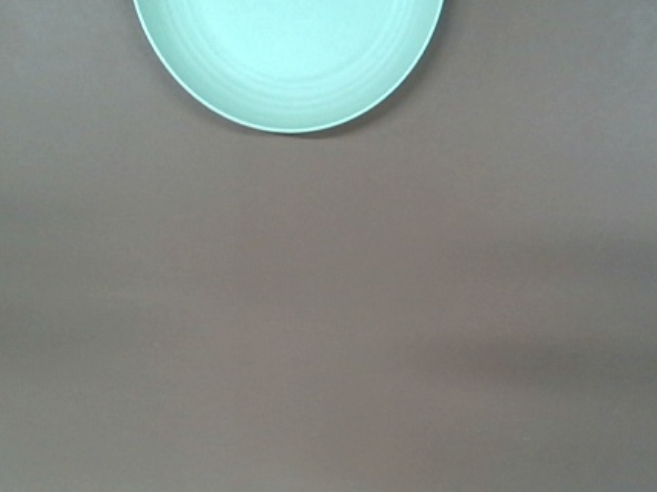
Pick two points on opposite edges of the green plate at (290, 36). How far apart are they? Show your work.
Real size ≈ 20.9 cm
Opposite edges: (148, 36), (430, 36)
Size in pixels = 430 − 148 = 282 px
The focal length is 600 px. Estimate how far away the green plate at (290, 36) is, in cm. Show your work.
Depth = focal length × real size ÷ size in pixels = 600 × 20.9 ÷ 282 = 44.5 cm
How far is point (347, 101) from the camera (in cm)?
45.7
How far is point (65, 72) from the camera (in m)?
0.47
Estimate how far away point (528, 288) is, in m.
0.51
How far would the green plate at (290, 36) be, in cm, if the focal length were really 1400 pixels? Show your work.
Depth = focal length × real size ÷ size in pixels = 1400 × 20.9 ÷ 282 = 103.8 cm
